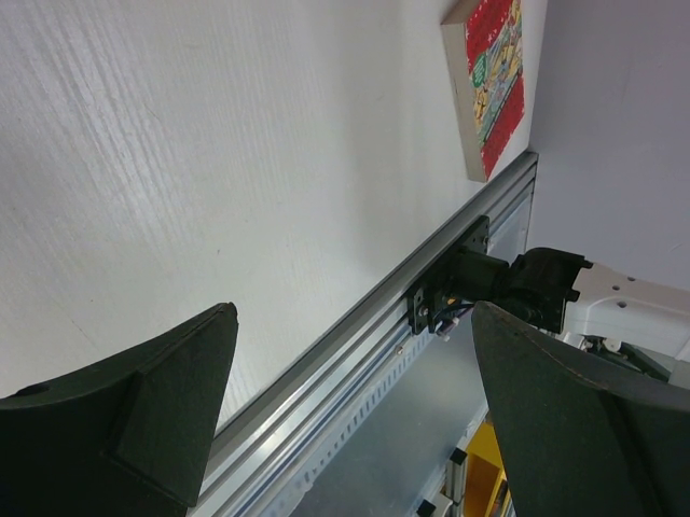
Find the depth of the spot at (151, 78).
0.193 m
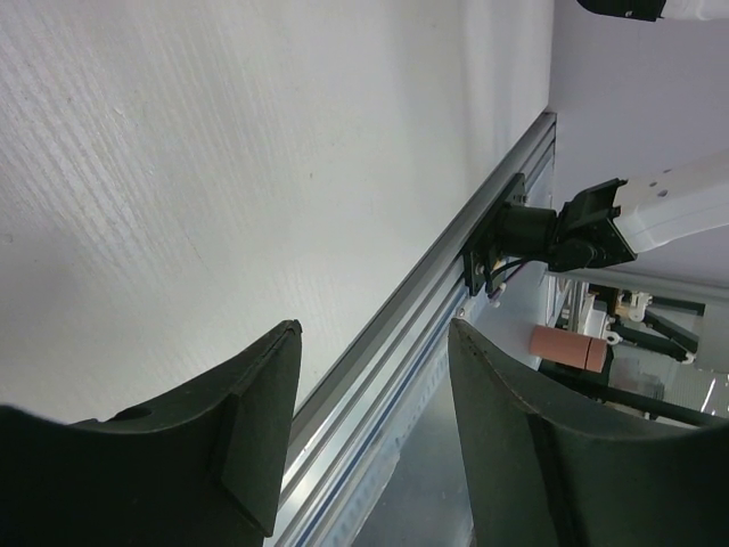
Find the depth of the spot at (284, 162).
0.225 m
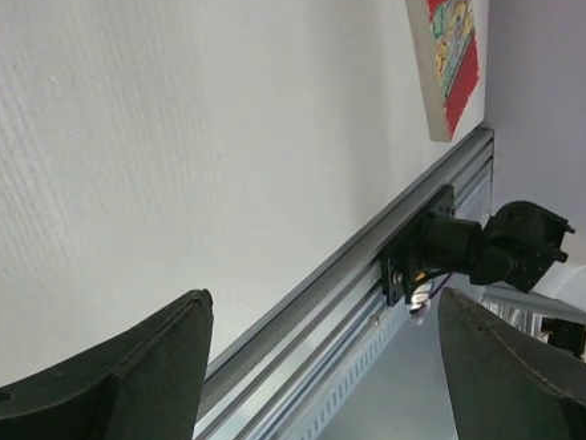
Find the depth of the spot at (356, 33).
0.422 m
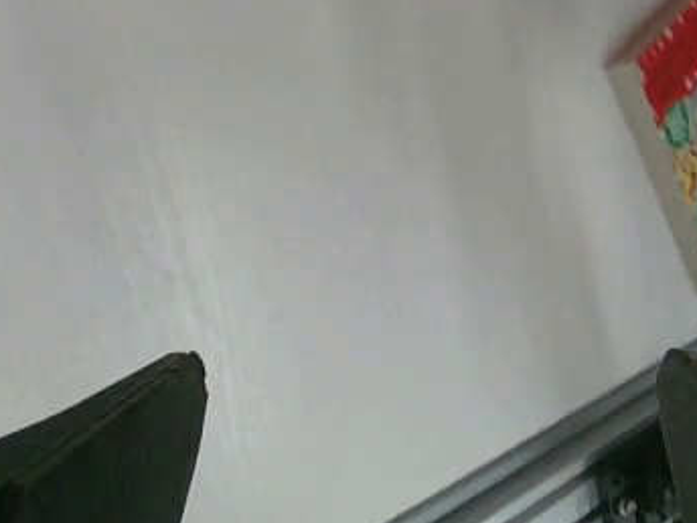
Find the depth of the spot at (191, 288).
0.354 m
